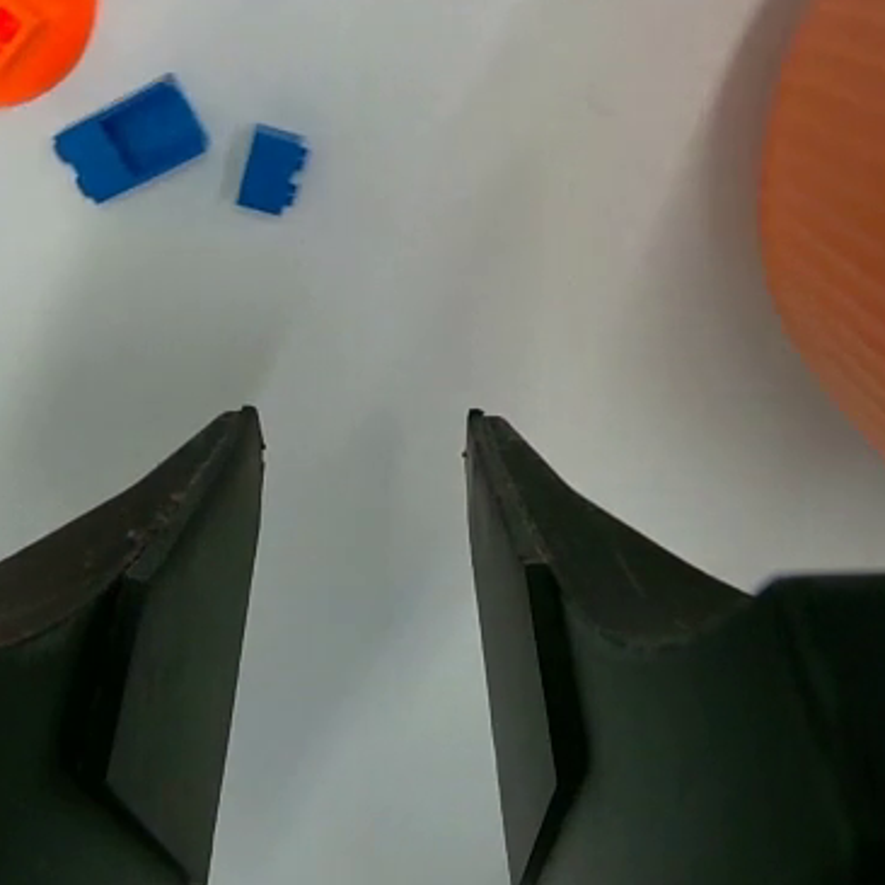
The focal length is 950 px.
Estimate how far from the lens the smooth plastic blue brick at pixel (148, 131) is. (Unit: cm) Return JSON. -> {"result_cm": 18.8}
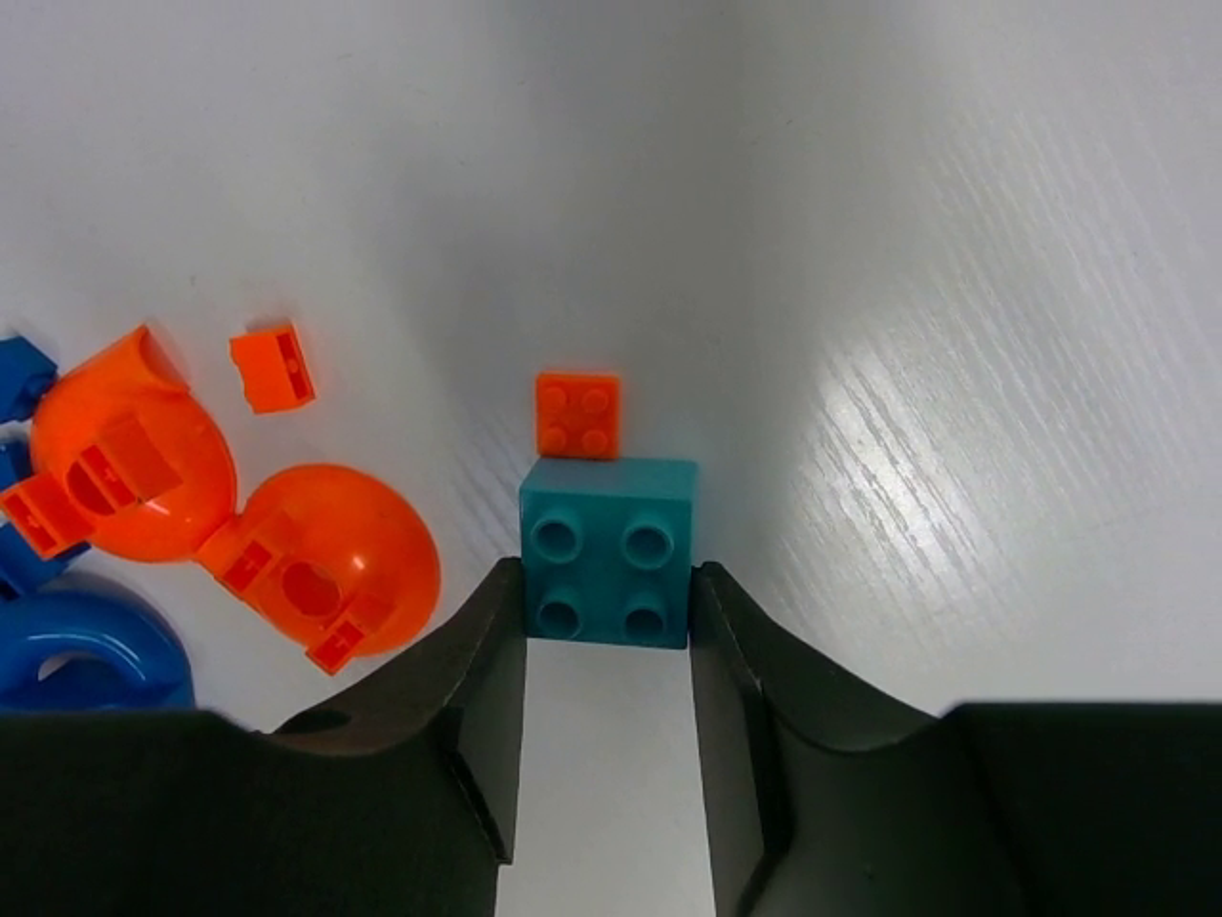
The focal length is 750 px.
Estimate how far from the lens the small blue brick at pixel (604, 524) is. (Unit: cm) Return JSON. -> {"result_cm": 13.6}
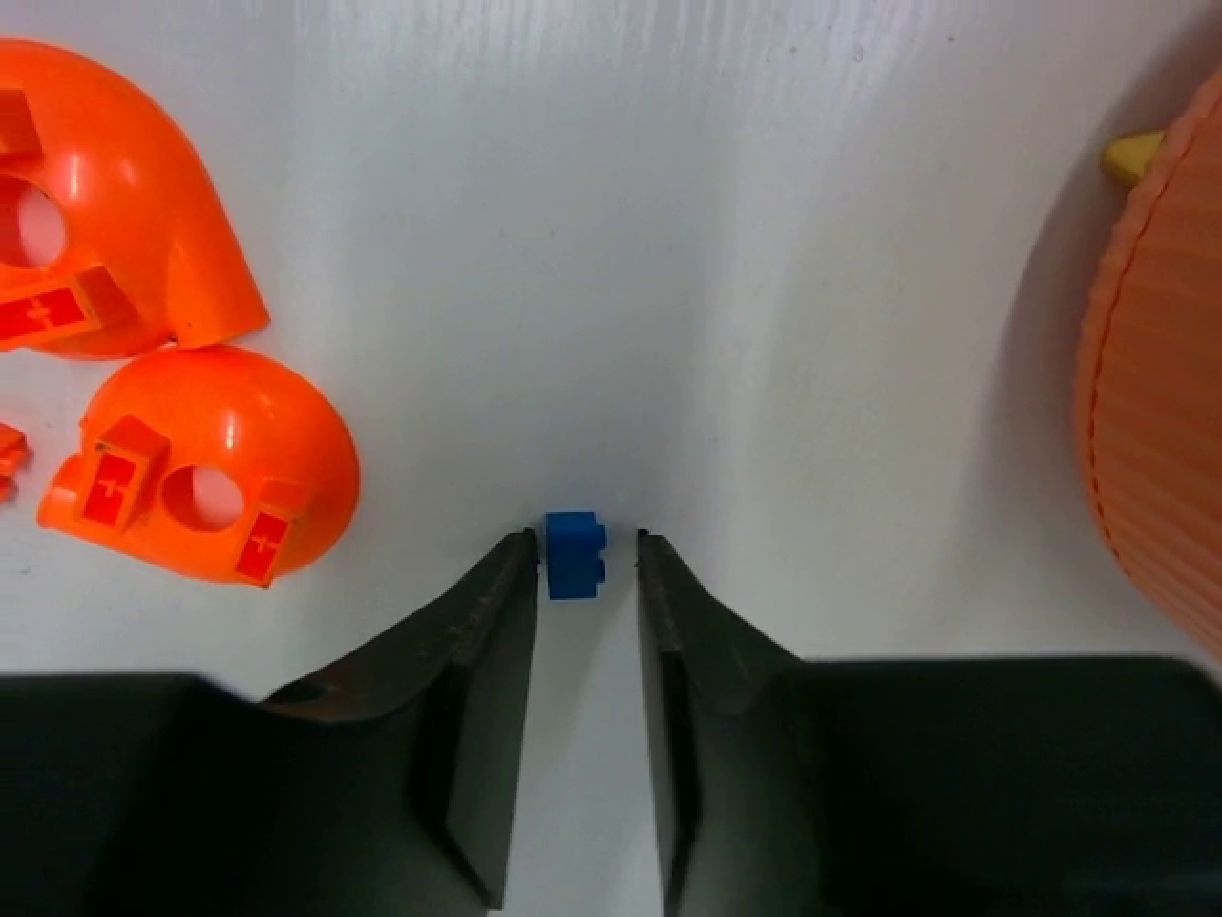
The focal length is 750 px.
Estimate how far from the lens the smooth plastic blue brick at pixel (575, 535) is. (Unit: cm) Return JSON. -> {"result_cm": 14.5}
